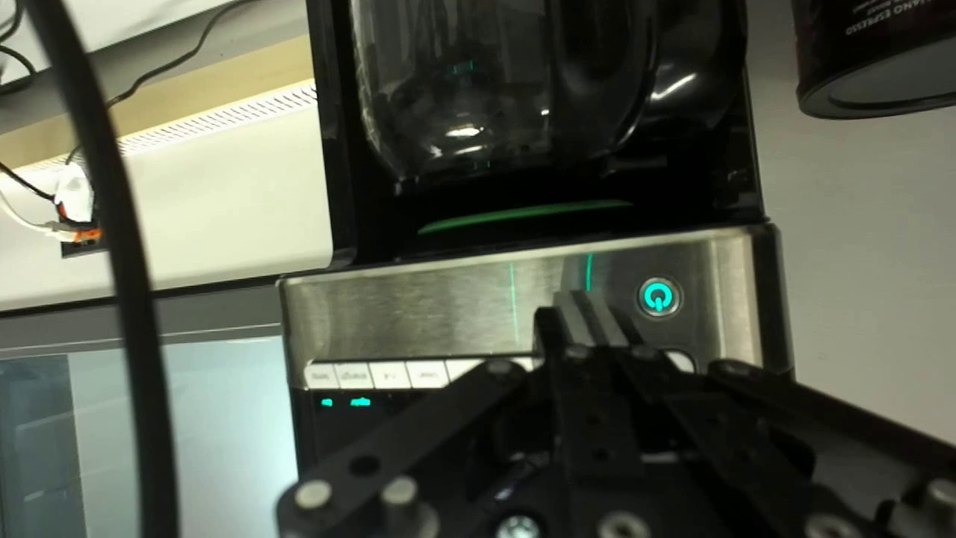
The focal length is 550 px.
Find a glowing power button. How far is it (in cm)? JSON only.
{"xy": [658, 298], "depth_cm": 16.4}
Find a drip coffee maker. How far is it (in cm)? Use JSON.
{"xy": [456, 307], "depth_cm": 19.3}
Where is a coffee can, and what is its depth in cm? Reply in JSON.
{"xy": [871, 56], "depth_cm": 24.3}
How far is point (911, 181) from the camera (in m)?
0.42
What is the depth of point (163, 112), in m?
0.72
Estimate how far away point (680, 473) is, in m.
0.09
